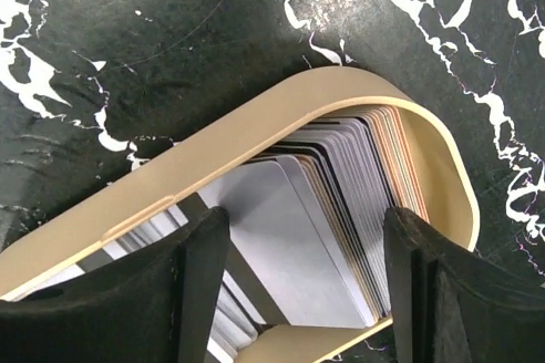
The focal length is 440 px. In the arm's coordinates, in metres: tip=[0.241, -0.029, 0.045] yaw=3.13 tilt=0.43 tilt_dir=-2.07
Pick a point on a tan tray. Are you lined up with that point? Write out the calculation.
Tan tray: at (286, 350)
Where the gripper would land: (306, 214)
Offset right in the image ≈ -0.008 m
Offset up in the image ≈ -0.074 m
Image right, in the arm's axes = (cos(yaw), sin(yaw)) = (cos(3.13), sin(3.13)) = (-1.000, 0.012)
Image up, in the arm's axes = (-sin(yaw), cos(yaw)) = (-0.012, -1.000)
Move = offset right * image right + offset up * image up = -0.008 * (-1.000, 0.012) + (-0.074) * (-0.012, -1.000) = (0.009, 0.074) m
New position = tip + move = (0.241, -0.029) + (0.009, 0.074) = (0.250, 0.045) m
Distance to move = sqrt(0.009^2 + 0.074^2) = 0.075 m
Lined up (within 0.02 m)? 0.075 >= 0.02, so no
